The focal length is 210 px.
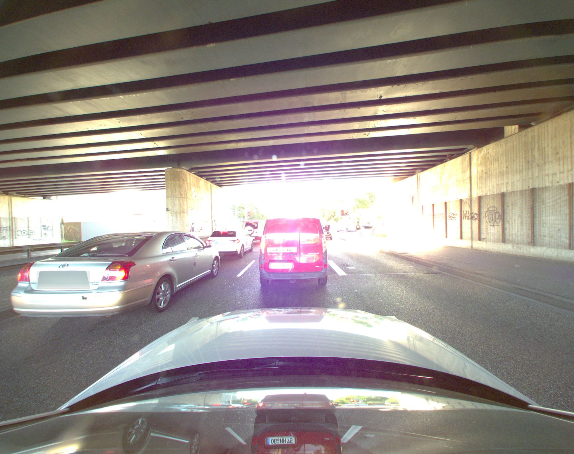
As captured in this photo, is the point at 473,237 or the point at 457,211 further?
the point at 457,211

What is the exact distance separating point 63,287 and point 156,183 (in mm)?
17583

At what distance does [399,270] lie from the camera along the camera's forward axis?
713 centimetres

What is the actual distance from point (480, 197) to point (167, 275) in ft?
40.9

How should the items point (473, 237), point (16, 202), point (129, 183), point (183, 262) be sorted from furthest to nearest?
point (16, 202), point (129, 183), point (473, 237), point (183, 262)

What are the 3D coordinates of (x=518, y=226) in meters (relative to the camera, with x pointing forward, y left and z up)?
(8.11, -8.58, -0.01)

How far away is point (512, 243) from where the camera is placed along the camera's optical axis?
8.33 m

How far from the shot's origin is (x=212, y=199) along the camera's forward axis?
16992 millimetres

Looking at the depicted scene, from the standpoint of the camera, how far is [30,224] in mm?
21155

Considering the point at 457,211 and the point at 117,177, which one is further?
the point at 117,177

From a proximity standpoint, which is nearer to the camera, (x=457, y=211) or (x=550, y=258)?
(x=550, y=258)

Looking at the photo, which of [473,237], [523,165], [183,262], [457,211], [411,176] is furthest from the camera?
[411,176]

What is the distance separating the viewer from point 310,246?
5195 mm

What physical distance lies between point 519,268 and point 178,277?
29.2ft

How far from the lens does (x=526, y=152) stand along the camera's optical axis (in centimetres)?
776

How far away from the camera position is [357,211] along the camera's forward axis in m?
69.5

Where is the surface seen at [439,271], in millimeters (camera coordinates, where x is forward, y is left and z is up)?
(6773, -4671, -1430)

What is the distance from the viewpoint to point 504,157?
8575 millimetres

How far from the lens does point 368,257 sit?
391 inches

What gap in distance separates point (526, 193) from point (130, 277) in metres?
12.0

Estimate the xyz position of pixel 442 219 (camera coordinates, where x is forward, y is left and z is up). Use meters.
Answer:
(12.25, -8.61, 0.35)

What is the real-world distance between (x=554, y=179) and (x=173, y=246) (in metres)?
11.4

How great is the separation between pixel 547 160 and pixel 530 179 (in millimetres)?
723
